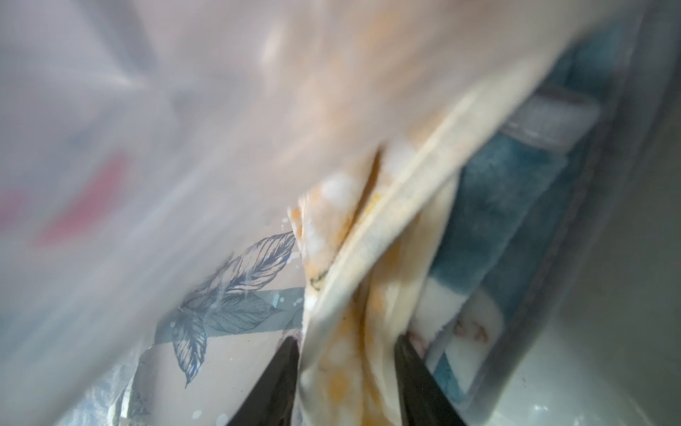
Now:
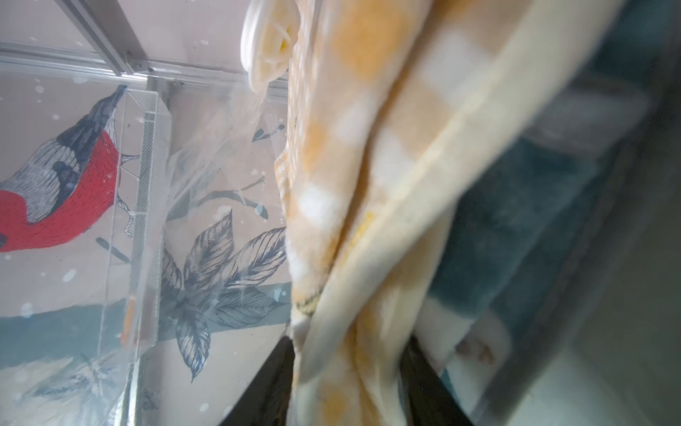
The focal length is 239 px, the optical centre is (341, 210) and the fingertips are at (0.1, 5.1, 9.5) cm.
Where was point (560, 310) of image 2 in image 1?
[545, 289]
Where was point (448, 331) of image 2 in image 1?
[443, 307]
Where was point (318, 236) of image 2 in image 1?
[336, 213]
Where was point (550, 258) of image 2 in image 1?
[535, 245]
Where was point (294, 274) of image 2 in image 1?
[311, 249]
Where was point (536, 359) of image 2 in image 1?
[525, 334]
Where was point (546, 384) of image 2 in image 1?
[533, 363]
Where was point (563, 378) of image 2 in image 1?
[550, 358]
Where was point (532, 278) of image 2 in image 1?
[521, 262]
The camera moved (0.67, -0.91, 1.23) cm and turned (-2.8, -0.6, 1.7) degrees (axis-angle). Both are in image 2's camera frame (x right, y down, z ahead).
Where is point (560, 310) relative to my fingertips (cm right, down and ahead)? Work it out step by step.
Same point in image 1: (545, 289)
Lens distortion: small
With the camera's turn undone = (545, 289) rotated by (2.8, 0.6, -1.7) degrees = (548, 271)
Parallax in y = 271 - 310 = -39 px
Pixels from centre = 271 - 210 = 61 px
Depth = (focal length · move down - pixels from centre · move ahead) / parallax = (239 · (-0.91) - 61 · 1.23) / (-39) = (-217.49 - 75.03) / (-39) = -292.52 / (-39) = 7.5 cm
Right of the camera ≈ 6.9 cm
Down from the camera ≈ 2.9 cm
From the fingertips = (right, down, depth) - fingertips = (6.9, 2.9, 7.5) - (0.1, 5.1, 9.5) = (6.8, -2.2, -2.0) cm
Between the fingers? no
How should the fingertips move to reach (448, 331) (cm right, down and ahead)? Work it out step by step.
Same point in image 1: (443, 307)
Lens distortion: small
With the camera's turn undone = (443, 307) rotated by (2.8, 0.6, -1.7) degrees = (447, 291)
Parallax in y = 291 - 331 = -40 px
Pixels from centre = 291 - 210 = 81 px
Depth = (focal length · move down - pixels from centre · move ahead) / parallax = (239 · (-0.91) - 81 · 1.23) / (-40) = (-217.49 - 99.63) / (-40) = -317.12 / (-40) = 7.9 cm
Right of the camera ≈ 3.5 cm
Down from the camera ≈ 3.7 cm
From the fingertips = (right, down, depth) - fingertips = (3.5, 3.7, 7.9) - (0.1, 5.1, 9.5) = (3.4, -1.4, -1.6) cm
Between the fingers? no
